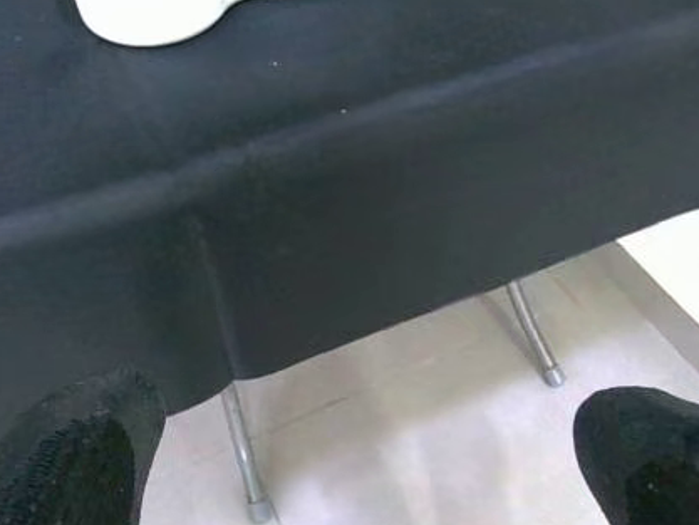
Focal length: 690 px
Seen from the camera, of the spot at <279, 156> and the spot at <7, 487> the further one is the spot at <279, 156>.
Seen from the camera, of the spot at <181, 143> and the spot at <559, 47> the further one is the spot at <559, 47>.
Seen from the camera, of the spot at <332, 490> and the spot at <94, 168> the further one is the spot at <332, 490>.
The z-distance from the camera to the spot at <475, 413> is 92.3 centimeters.
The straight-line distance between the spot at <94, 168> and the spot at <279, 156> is 6.0 centimeters.
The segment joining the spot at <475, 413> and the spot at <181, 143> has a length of 77.0 centimeters.
